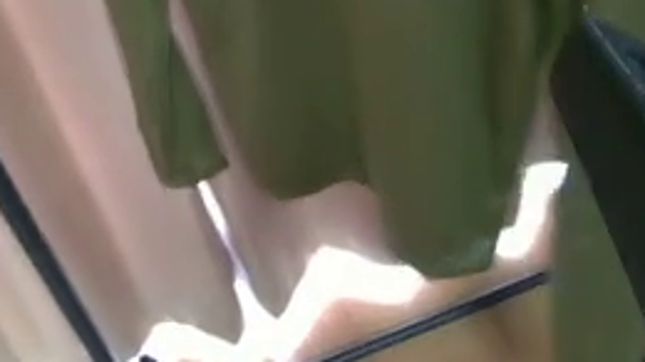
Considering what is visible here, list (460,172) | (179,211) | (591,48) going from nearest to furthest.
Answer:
1. (591,48)
2. (460,172)
3. (179,211)

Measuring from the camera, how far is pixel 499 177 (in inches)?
27.60

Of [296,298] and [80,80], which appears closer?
[80,80]

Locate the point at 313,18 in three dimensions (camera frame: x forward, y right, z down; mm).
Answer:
(651, -10, -132)

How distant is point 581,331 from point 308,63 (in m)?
0.34

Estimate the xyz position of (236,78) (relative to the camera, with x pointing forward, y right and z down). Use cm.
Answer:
(73.7, -8.2, -9.5)

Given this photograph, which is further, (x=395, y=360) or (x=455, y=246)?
(x=395, y=360)

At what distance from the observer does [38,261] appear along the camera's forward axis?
2.283ft

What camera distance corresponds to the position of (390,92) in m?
0.65

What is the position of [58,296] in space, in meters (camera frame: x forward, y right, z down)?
(0.742, -0.250, 0.109)

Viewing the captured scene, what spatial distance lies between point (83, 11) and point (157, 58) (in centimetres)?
9.5

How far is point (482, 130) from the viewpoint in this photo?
652 mm

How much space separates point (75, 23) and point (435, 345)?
27.42 inches

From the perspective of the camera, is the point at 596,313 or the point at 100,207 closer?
the point at 596,313

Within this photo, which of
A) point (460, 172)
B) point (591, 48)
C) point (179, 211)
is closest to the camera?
point (591, 48)

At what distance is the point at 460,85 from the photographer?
61.4 cm

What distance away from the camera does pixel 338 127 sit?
2.500 feet

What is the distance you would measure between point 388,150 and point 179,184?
0.27m

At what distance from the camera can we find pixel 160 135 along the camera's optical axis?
32.11 inches

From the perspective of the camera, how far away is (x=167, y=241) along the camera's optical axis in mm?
1061

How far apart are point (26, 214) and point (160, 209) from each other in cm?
35.2

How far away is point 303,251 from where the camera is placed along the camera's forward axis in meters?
1.15

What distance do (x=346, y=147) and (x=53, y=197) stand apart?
0.38m
